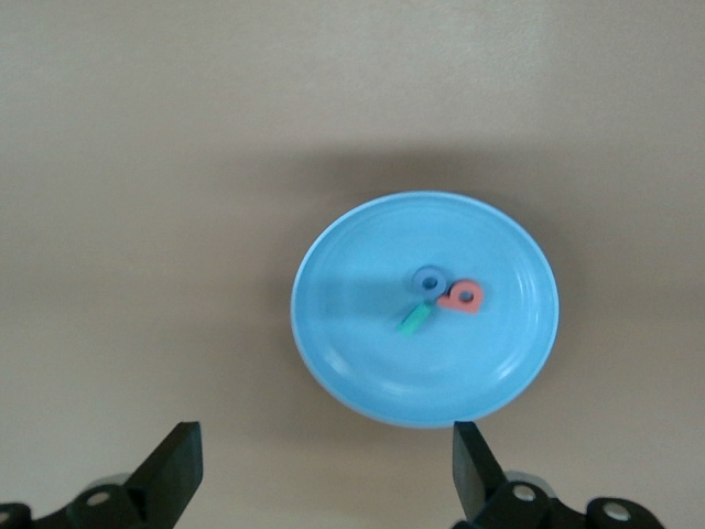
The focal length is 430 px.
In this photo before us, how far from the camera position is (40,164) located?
1.093ft

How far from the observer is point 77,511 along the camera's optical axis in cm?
9.9

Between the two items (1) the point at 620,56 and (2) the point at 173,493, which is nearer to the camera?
(2) the point at 173,493

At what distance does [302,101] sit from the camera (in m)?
0.29

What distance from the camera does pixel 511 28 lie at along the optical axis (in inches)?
10.40

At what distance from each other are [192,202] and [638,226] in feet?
1.08

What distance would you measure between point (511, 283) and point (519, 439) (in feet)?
0.51

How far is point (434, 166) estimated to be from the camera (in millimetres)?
302

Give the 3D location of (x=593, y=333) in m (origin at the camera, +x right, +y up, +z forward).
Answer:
(0.187, -0.051, 0.334)

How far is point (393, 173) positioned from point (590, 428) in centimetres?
27.7

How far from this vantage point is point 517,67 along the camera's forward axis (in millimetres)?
272

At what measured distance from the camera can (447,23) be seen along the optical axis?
26.7 centimetres

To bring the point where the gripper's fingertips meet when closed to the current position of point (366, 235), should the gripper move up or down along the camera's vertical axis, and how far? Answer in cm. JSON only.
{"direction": "up", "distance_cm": 8.7}

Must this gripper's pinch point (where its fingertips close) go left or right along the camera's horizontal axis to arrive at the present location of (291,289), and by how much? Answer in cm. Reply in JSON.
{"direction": "left", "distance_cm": 4.2}

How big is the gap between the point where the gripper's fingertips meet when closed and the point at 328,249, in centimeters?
17.0

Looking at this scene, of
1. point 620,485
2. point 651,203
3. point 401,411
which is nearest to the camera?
point 651,203

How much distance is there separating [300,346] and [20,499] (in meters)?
0.41

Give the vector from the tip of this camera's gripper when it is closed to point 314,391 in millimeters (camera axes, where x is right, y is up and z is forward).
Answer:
(-27, -48, 221)

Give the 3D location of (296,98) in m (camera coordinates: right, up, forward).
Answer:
(-0.041, 0.118, 0.294)

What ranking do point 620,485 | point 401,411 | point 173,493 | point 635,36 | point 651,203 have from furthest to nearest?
point 620,485
point 401,411
point 651,203
point 635,36
point 173,493

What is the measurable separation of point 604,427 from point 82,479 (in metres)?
0.53

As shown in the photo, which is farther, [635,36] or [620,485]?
[620,485]

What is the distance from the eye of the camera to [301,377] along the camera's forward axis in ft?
1.25

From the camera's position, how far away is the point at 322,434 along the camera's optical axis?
40.3cm

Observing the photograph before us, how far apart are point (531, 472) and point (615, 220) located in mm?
239

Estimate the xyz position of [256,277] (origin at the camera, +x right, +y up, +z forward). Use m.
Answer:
(-0.082, -0.006, 0.349)

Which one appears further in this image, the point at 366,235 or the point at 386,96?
the point at 366,235
